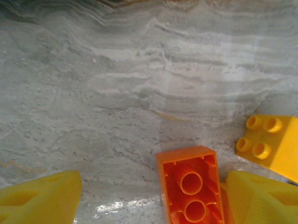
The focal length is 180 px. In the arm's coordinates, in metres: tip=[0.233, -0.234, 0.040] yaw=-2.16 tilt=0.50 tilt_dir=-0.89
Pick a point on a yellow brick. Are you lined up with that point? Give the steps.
Yellow brick: at (267, 142)
Where the gripper would land: (147, 167)
Error right in the image ≈ 0.066 m
Error up in the image ≈ 0.018 m
Image right, in the arm's axes = (cos(yaw), sin(yaw)) = (cos(-2.16), sin(-2.16)) = (-0.556, -0.831)
Image up, in the arm's axes = (-sin(yaw), cos(yaw)) = (0.831, -0.556)
Move = error right × image right + error up × image up = 0.066 × (-0.556, -0.831) + 0.018 × (0.831, -0.556) = (-0.022, -0.065) m
New position = tip + move = (0.233, -0.234) + (-0.022, -0.065) = (0.211, -0.299) m
Distance to move = √((-0.022)² + (-0.065)²) = 0.069 m
Lined up (within 0.02 m)? 0.069 ≥ 0.02, so no
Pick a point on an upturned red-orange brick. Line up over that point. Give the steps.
Upturned red-orange brick: at (190, 187)
Where the gripper would land: (147, 167)
Error right in the image ≈ 0.022 m
Error up in the image ≈ -0.007 m
Image right, in the arm's axes = (cos(yaw), sin(yaw)) = (cos(-2.16), sin(-2.16)) = (-0.556, -0.831)
Image up, in the arm's axes = (-sin(yaw), cos(yaw)) = (0.831, -0.556)
Move = error right × image right + error up × image up = 0.022 × (-0.556, -0.831) + (-0.007) × (0.831, -0.556) = (-0.018, -0.014) m
New position = tip + move = (0.233, -0.234) + (-0.018, -0.014) = (0.215, -0.248) m
Distance to move = √((-0.018)² + (-0.014)²) = 0.023 m
Lined up before the move (within 0.02 m)? 0.023 ≥ 0.02, so no
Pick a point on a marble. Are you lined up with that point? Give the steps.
Marble: at (140, 93)
Where the gripper would land: (147, 167)
Error right in the image ≈ -0.004 m
Error up in the image ≈ 0.048 m
Image right, in the arm's axes = (cos(yaw), sin(yaw)) = (cos(-2.16), sin(-2.16)) = (-0.556, -0.831)
Image up, in the arm's axes = (-sin(yaw), cos(yaw)) = (0.831, -0.556)
Move = error right × image right + error up × image up = -0.004 × (-0.556, -0.831) + 0.048 × (0.831, -0.556) = (0.042, -0.023) m
New position = tip + move = (0.233, -0.234) + (0.042, -0.023) = (0.275, -0.257) m
Distance to move = √(0.042² + (-0.023)²) = 0.048 m
Lined up (within 0.02 m)? 0.048 ≥ 0.02, so no
